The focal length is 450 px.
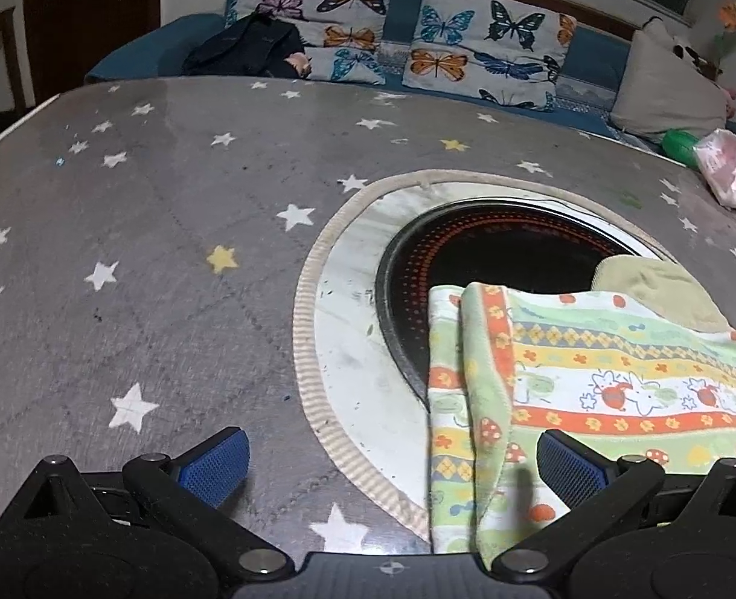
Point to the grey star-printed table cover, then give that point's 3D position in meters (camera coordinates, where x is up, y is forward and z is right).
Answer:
(90,273), at (0.018, 0.235, -0.169)

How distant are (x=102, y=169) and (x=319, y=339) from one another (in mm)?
259

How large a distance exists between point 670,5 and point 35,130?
10.276ft

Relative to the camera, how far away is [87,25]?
1600 mm

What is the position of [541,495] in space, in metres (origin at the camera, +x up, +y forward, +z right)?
(-0.074, 0.151, 0.066)

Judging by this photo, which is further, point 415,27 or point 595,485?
point 415,27

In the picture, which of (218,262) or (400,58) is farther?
(400,58)

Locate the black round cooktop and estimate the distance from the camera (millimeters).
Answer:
(506, 255), 292 millimeters

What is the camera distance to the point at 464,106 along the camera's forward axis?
1.596 ft

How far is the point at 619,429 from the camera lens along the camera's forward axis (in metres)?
0.179

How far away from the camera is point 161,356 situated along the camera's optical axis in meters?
0.200

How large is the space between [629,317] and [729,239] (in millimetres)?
294

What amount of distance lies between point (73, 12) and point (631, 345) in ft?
8.445

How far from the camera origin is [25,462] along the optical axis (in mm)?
148

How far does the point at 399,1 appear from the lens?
1.449 m

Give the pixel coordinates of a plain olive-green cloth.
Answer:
(657, 285)

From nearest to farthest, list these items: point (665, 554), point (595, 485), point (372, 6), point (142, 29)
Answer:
point (665, 554) → point (595, 485) → point (372, 6) → point (142, 29)

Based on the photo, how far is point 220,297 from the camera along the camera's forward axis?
9.14 inches

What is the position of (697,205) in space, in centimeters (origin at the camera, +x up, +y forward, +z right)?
(11.7, 41.4, 38.2)

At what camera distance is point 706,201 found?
0.428 meters
